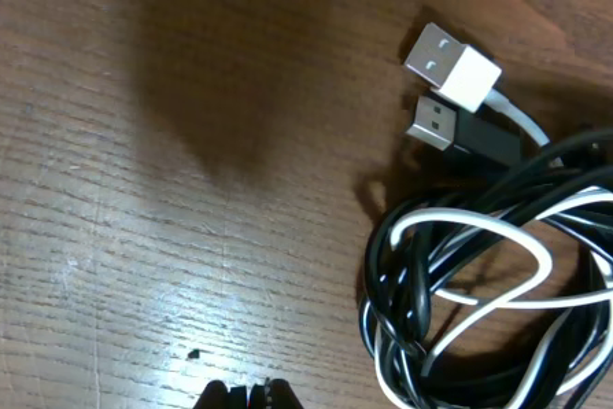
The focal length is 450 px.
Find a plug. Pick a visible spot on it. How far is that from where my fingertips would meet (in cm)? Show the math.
Where the fingertips would meet: at (244, 404), depth ~ 9.5 cm
Plug: at (445, 61), depth ~ 11.8 cm
Forward = object depth - fingertip depth = 11.8 - 9.5 = 2.3 cm
Right of the fingertips ~ 5.3 cm
Down from the fingertips ~ -8.3 cm
Total distance = sqrt(forward**2 + right**2 + down**2) = sqrt(2.3**2 + 5.3**2 + (-8.3)**2) = 10.1 cm
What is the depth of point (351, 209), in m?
0.137
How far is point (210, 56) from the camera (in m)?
0.117
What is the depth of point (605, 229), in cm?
12.7
